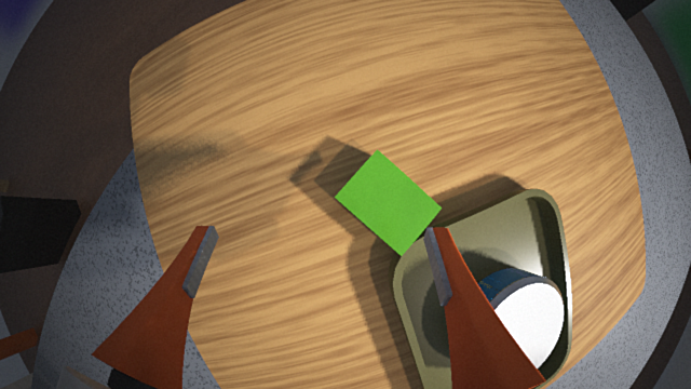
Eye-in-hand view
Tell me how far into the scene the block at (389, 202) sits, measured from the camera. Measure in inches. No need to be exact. Around 6 in
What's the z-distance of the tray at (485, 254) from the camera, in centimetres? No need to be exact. Around 16 cm
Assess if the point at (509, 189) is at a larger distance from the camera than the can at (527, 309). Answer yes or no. Yes
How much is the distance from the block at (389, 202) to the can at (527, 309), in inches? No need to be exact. Around 4 in
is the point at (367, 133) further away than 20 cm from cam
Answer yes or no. No
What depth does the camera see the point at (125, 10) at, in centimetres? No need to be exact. Around 99 cm
